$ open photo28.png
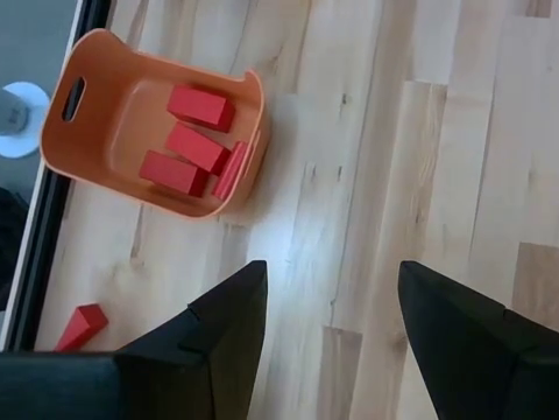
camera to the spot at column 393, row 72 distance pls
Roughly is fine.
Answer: 15in
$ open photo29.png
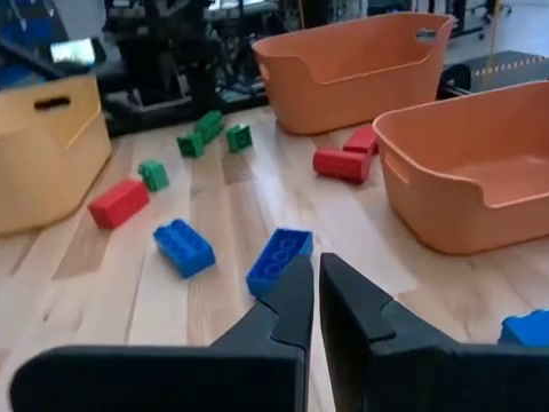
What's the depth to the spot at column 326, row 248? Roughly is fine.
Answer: 13in
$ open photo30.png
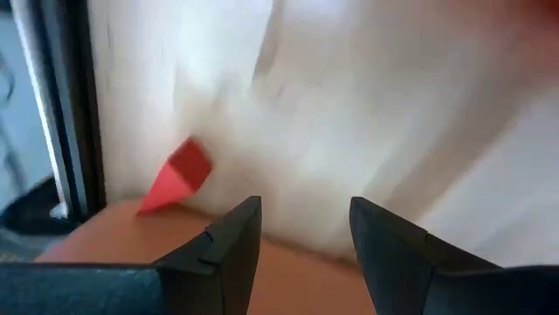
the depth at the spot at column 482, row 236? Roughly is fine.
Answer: 7in
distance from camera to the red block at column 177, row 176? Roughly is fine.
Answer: 6in
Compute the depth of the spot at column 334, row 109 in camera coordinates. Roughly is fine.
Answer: 6in
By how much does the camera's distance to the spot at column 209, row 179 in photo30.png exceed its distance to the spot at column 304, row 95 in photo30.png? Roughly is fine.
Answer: 2in
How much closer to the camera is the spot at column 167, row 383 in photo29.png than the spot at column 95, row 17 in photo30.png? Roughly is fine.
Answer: 5in
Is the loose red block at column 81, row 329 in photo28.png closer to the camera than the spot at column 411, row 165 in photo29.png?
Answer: No
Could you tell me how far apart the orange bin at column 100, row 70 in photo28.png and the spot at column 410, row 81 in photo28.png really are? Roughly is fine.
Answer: 13in
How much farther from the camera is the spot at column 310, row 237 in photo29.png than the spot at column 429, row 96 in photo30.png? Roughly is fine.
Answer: 7in
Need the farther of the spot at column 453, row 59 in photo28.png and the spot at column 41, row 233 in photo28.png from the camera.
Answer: The spot at column 41, row 233 in photo28.png
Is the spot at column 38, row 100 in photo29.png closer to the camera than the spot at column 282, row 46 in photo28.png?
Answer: No
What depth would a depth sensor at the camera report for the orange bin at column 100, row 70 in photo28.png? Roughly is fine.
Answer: 16in
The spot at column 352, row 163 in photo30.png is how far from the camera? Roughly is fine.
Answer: 7in
